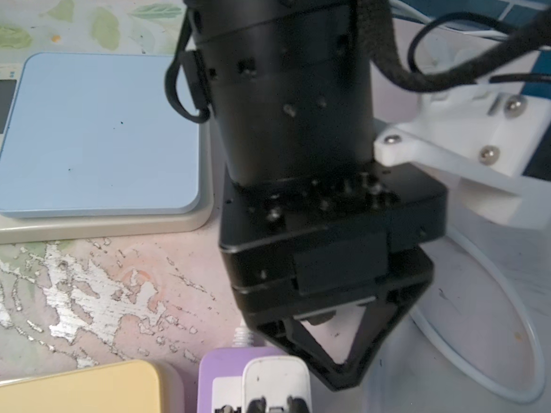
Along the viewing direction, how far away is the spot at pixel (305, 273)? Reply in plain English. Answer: The estimated depth of the spot at pixel (305, 273) from the camera is 92 millimetres.
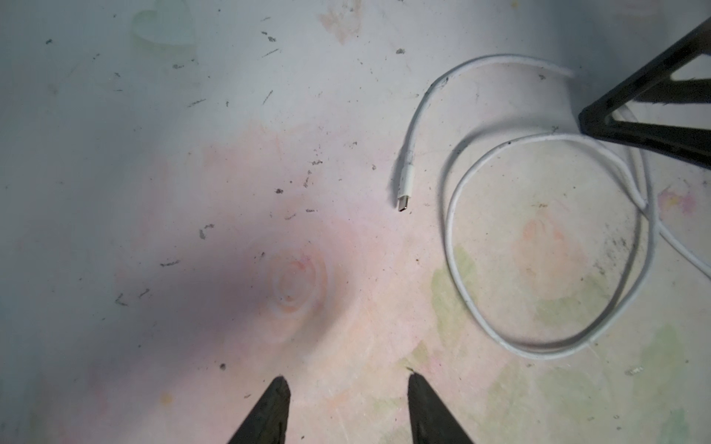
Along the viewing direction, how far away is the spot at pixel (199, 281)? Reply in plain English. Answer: The estimated depth of the spot at pixel (199, 281) from the camera is 132 millimetres.
